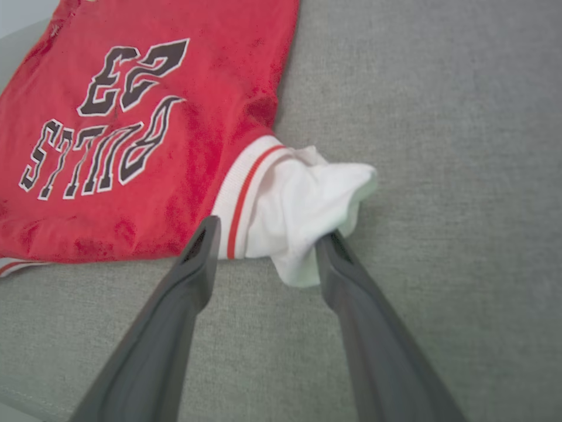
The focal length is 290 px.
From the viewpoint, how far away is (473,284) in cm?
13.4

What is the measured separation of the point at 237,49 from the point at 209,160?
0.354ft

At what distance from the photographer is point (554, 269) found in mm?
129

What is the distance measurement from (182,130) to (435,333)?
0.173 m

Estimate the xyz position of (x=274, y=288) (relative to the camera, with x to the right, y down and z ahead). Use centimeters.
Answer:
(-0.4, 4.1, 15.2)

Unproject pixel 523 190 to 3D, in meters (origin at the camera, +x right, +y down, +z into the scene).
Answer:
(0.118, -0.010, 0.142)

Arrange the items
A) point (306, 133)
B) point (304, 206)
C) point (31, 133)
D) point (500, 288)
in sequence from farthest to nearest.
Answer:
1. point (31, 133)
2. point (306, 133)
3. point (500, 288)
4. point (304, 206)

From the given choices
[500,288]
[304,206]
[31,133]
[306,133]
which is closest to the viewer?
[304,206]

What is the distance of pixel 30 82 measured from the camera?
0.293 m

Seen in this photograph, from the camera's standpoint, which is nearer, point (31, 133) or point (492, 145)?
point (492, 145)

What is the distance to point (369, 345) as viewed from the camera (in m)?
0.068

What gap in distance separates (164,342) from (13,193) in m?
0.254

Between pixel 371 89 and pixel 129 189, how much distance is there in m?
0.165

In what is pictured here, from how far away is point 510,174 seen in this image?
146 mm

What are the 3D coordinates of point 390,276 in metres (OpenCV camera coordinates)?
(0.053, 0.032, 0.143)

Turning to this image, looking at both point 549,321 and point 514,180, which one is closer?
point 549,321

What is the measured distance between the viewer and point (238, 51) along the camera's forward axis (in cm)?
21.7

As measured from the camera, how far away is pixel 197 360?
149 millimetres

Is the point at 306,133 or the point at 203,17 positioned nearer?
the point at 306,133

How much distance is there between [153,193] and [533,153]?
20.6cm

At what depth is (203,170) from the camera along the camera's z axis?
0.549ft

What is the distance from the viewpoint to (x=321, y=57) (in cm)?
20.0

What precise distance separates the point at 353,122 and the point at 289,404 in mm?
154
